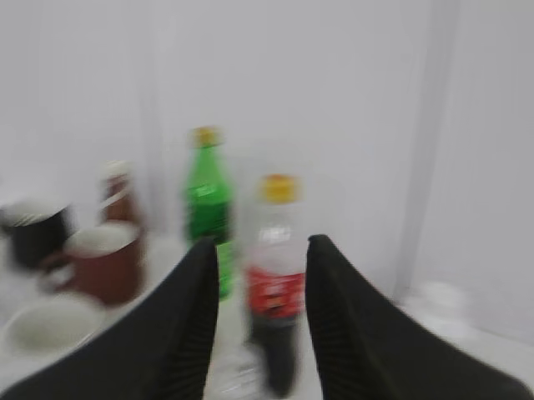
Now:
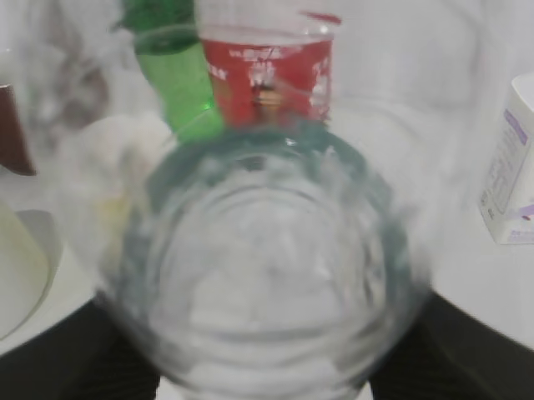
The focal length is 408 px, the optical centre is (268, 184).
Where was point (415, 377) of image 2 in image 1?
on the gripper
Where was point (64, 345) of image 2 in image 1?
on the gripper
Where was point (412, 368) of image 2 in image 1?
on the gripper
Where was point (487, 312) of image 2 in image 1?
out of view
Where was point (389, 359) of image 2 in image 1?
on the gripper
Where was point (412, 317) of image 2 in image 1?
on the gripper
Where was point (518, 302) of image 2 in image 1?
out of view
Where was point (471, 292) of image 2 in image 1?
out of view
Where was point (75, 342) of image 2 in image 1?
on the gripper
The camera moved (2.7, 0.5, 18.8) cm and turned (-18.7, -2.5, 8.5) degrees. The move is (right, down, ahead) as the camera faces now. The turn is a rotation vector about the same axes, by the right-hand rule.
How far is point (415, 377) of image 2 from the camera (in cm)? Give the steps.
Same point in image 1: it moves with the camera, so can't triangulate
Depth ≈ 6.8 cm
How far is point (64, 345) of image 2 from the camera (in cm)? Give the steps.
Same point in image 1: it moves with the camera, so can't triangulate
Depth ≈ 7.0 cm
